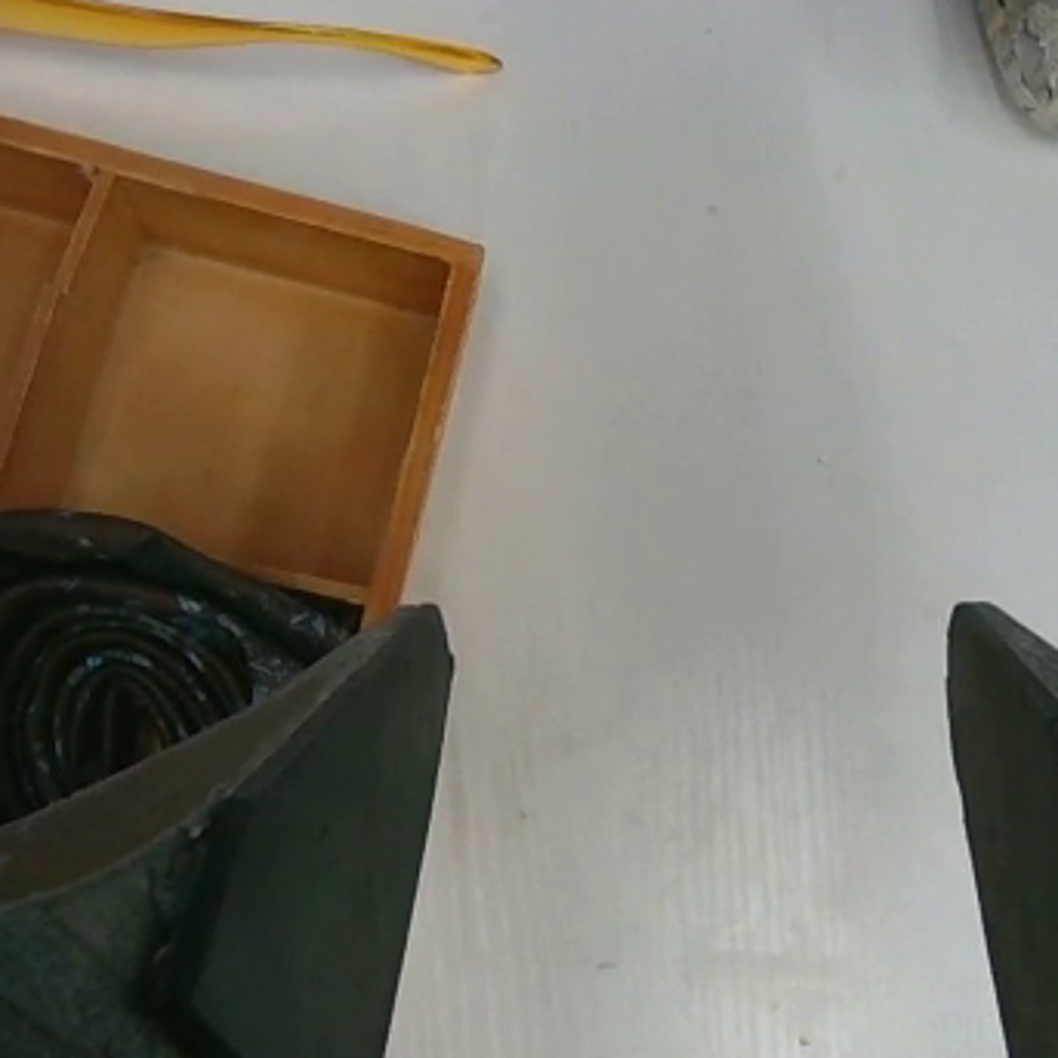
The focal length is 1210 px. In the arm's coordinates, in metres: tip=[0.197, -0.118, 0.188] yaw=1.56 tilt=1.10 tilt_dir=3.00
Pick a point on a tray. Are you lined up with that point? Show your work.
Tray: pixel (254, 371)
Spot straight below the gripper: (530, 684)
Gap right in the picture ≈ -0.075 m
Gap up in the picture ≈ 0.080 m
Picture right, in the arm's axes = (cos(yaw), sin(yaw)) = (cos(1.56), sin(1.56)) = (0.011, 1.000)
Picture up, in the arm's axes = (-sin(yaw), cos(yaw)) = (-1.000, 0.011)
Move = gap right × picture right + gap up × picture up = -0.075 × (0.011, 1.000) + 0.080 × (-1.000, 0.011) = (-0.081, -0.074) m
Goal = tip + move = (0.197, -0.118) + (-0.081, -0.074) = (0.116, -0.192) m
Distance to move = √((-0.081)² + (-0.074)²) = 0.110 m
Lined up (within 0.02 m)? 0.110 ≥ 0.02, so no
